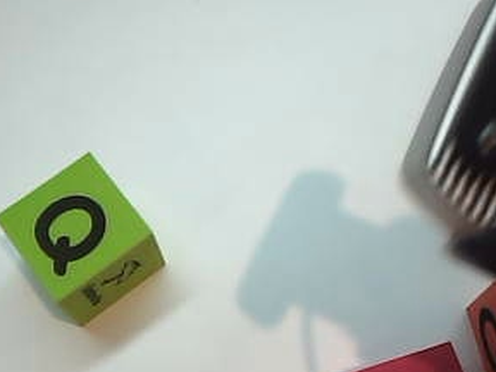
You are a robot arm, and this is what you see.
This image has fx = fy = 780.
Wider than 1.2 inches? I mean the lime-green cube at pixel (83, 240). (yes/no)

yes

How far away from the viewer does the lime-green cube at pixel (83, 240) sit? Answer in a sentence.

The camera sees the lime-green cube at pixel (83, 240) at a depth of 34.2 centimeters.

